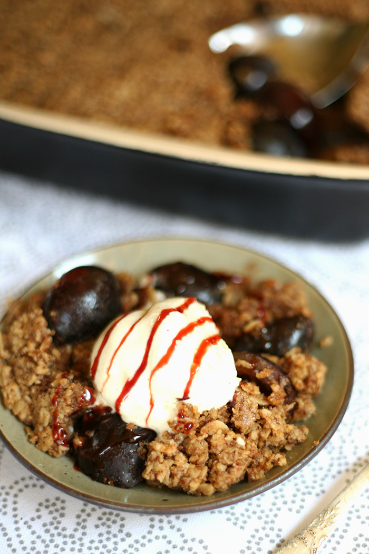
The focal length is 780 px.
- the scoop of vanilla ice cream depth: 304mm.
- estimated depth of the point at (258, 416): 305mm.
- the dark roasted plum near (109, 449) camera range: 292mm.
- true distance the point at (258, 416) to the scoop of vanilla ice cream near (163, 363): 42mm.
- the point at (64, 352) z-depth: 334mm.
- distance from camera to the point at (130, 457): 292mm.
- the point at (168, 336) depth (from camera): 308mm.
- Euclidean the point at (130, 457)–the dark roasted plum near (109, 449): 9mm.
